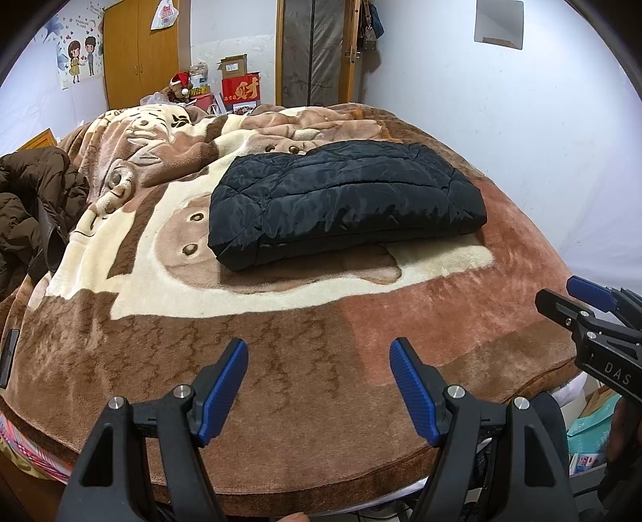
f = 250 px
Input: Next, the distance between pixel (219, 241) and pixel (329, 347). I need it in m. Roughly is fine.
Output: Estimated: 0.21 m.
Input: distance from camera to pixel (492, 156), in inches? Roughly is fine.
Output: Roughly 41 in from the viewpoint.
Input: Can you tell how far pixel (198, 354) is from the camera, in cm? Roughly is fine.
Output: The camera is 28 cm from pixel (198, 354).
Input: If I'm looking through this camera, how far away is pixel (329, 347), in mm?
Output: 296 mm from the camera.
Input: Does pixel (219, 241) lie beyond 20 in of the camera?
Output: No.
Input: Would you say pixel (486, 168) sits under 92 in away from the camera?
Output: Yes.
